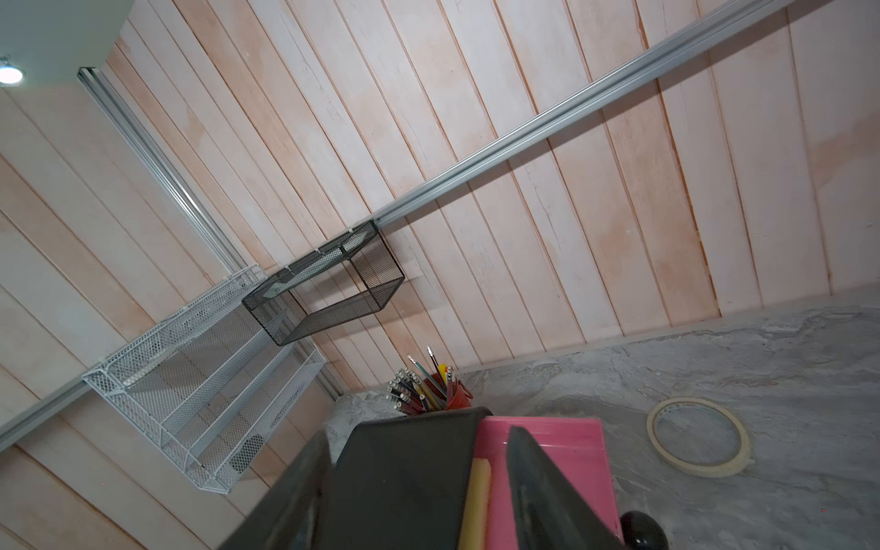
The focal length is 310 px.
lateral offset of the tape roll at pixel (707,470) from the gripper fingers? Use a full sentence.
For the fingers to line up with the tape roll, the hand should shift 0.311m right.
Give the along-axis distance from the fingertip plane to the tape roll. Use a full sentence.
The forward offset of the tape roll from the gripper's fingertips along the gripper's axis is 0.150m.
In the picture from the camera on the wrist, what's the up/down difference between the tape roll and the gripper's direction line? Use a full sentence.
In the gripper frame, the vertical correction needed to align with the tape roll is 0.244m down.
